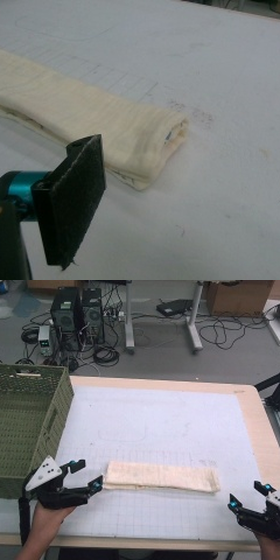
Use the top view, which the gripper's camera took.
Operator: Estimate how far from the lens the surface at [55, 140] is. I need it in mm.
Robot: It's 219 mm away.
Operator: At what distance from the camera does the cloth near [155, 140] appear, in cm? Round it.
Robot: Roughly 18 cm.
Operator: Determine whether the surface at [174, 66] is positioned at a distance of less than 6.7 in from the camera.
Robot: no
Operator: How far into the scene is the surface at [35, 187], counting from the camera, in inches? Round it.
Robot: Depth: 3 in.
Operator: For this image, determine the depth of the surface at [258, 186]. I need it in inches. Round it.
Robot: 7 in or so.
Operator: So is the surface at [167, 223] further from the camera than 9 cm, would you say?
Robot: yes
